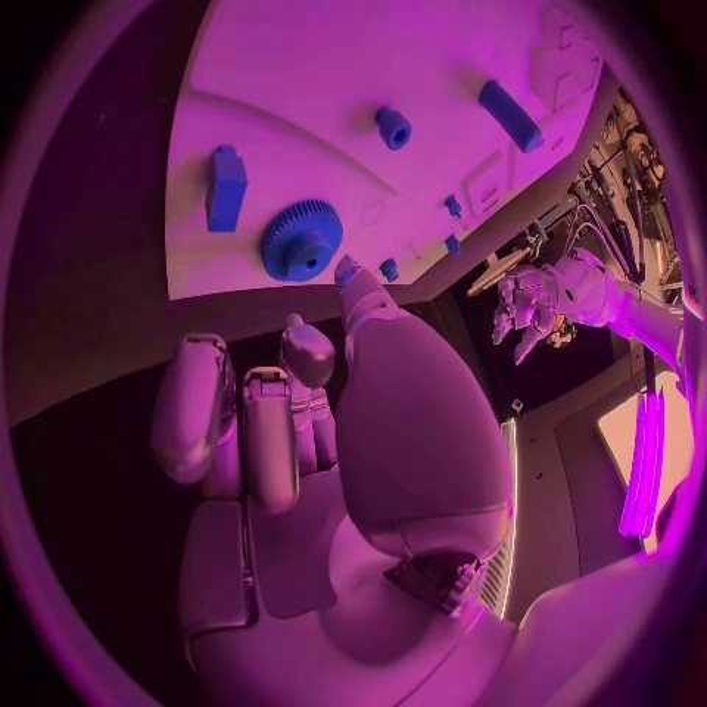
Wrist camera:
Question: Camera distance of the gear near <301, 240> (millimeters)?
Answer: I'd say 118 mm.

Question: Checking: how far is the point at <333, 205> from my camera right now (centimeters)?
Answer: Roughly 13 cm.

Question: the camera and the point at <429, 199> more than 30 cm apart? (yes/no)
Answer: no

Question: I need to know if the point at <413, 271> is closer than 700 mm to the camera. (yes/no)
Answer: yes

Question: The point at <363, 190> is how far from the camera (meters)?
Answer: Its depth is about 0.12 m.

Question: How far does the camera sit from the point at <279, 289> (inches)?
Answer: Its depth is about 7 in.

